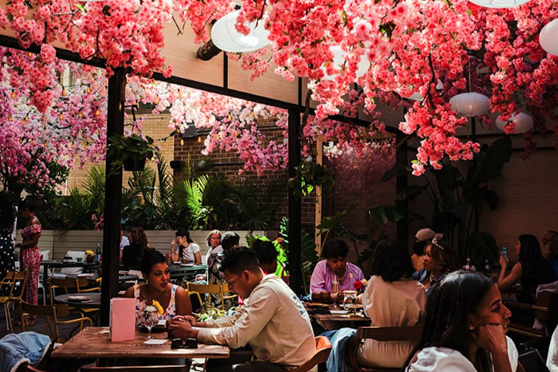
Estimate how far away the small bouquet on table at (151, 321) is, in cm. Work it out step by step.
Edge pixels: (162, 307), (148, 336)
Real span ≈ 20.3 cm
Span in the image = √((162 - 148)² + (336 - 307)²) = 32 px
Focal length ≈ 620 px
Distance = focal length · real span / span in the image = 620 · 20.3 / 32 = 393.3 cm
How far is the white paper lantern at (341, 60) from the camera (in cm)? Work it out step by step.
Edge pixels: (325, 76), (370, 63)
Real span ≈ 37.5 cm
Span in the image = √((370 - 325)² + (76 - 63)²) = 47 px
Distance = focal length · real span / span in the image = 620 · 37.5 / 47 = 494.7 cm
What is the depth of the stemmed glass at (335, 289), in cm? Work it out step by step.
Edge pixels: (335, 275), (335, 304)
Real span ≈ 26.5 cm
Span in the image = 304 - 275 = 29 px
Distance = focal length · real span / span in the image = 620 · 26.5 / 29 = 566.6 cm
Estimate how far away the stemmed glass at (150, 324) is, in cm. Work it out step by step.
Edge pixels: (149, 311), (149, 339)
Real span ≈ 17.3 cm
Span in the image = 339 - 311 = 28 px
Distance = focal length · real span / span in the image = 620 · 17.3 / 28 = 383.1 cm
